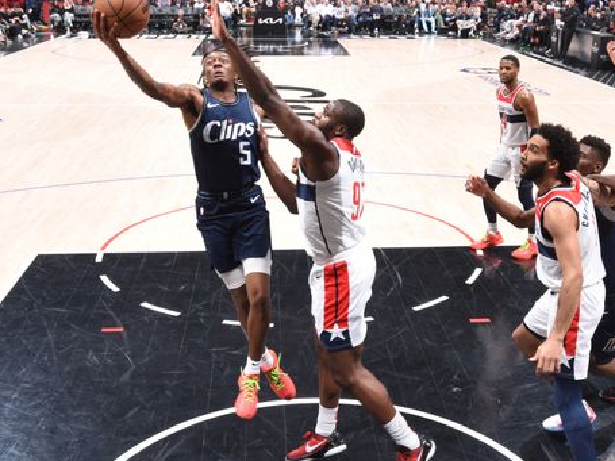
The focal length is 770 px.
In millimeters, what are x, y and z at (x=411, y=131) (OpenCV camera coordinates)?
(1517, -1440, 11167)

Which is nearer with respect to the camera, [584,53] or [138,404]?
[138,404]

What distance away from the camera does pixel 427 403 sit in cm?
434

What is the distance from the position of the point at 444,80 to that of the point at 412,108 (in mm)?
3333

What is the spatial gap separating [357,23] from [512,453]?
22.9 meters

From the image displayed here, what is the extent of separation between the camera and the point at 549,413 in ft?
13.9

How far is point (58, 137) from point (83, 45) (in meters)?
11.7

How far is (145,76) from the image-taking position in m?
3.72

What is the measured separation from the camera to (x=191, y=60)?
18481 mm

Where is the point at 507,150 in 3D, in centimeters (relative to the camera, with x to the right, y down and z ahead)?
(166, -66, 633)

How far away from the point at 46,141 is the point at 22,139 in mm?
344

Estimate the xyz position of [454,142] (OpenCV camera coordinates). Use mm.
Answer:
(2022, -1207, 10509)

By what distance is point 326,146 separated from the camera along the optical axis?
3.18 metres

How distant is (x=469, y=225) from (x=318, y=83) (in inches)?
326

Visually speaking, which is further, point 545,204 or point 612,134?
point 612,134

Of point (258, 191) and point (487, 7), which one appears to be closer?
point (258, 191)

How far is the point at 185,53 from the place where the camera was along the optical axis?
1982cm

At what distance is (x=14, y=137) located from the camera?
10.7m

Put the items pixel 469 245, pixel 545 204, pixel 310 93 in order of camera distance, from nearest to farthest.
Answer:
pixel 545 204 < pixel 469 245 < pixel 310 93

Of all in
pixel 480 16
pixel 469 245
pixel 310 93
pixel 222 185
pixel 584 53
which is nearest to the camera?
pixel 222 185

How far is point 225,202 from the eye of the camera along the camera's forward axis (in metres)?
4.06

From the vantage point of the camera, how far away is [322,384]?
3.74m

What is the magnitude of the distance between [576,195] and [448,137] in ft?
25.6
